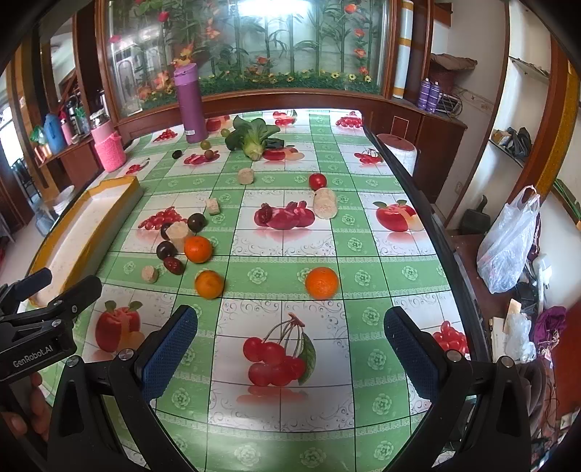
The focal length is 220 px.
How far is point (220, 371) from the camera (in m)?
0.182
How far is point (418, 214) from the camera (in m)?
0.326
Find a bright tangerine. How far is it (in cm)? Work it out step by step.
Position in the image: (321, 282)
Edges: (305, 283), (338, 283)
Size in the image = 338 - 305 = 33 px
Physical size ~ 3.5 cm
Depth = focal length * physical size / size in the image = 220 * 3.5 / 33 = 23.3 cm
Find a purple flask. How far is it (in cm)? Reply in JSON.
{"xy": [186, 74], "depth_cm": 38.0}
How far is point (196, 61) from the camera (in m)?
0.919
